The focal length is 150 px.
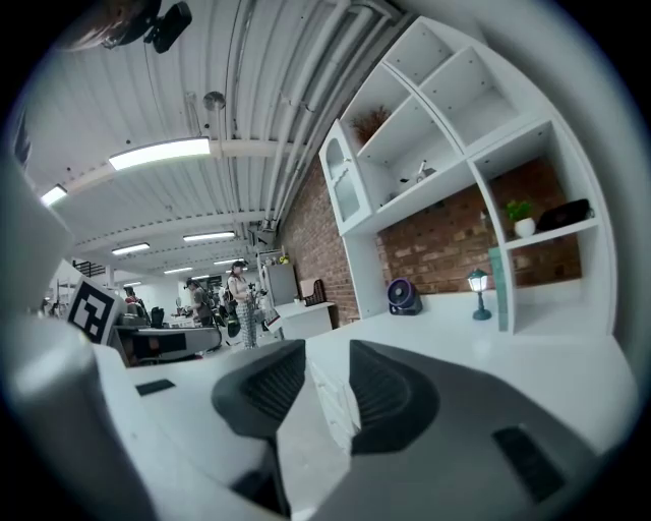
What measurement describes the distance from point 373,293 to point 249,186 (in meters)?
2.773

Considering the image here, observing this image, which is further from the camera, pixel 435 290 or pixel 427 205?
pixel 435 290

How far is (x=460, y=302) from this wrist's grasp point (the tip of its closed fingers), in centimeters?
75.3

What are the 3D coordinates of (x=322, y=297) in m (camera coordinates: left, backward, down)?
(0.023, -1.949, 0.454)

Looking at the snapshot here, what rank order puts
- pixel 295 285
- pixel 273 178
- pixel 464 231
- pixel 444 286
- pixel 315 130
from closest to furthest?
pixel 464 231 < pixel 444 286 < pixel 315 130 < pixel 273 178 < pixel 295 285

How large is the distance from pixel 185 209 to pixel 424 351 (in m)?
3.947

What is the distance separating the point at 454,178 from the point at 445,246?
1.187 feet

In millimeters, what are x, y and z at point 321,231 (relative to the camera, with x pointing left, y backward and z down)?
(33, -1816, -372)

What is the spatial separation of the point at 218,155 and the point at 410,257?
2.240 meters

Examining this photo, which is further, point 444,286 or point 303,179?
point 303,179

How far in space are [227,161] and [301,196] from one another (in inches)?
48.40

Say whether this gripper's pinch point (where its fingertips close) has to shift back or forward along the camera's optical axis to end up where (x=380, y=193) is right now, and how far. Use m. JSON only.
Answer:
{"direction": "forward", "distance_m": 0.580}

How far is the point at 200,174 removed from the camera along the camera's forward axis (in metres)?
1.778

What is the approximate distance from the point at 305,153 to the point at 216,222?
2.661m

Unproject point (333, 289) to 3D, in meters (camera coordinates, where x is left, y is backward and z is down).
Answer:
(-0.098, -1.762, 0.314)

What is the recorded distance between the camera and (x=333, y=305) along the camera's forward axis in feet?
5.971

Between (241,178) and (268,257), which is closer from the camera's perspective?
(241,178)

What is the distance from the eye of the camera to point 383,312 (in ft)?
2.839

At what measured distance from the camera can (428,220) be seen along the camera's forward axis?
69.8 centimetres

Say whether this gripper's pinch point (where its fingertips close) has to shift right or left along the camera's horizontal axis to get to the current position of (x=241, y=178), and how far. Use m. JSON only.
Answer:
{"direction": "left", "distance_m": 1.385}

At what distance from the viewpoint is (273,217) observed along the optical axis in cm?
317.6

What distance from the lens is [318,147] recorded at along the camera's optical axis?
1590 millimetres

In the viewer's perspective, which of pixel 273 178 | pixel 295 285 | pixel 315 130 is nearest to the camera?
pixel 315 130

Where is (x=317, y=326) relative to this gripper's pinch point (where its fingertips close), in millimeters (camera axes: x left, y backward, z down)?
(69, -1529, 656)

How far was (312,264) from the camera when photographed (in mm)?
2221

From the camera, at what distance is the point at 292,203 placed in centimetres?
271.7

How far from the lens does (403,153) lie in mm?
654
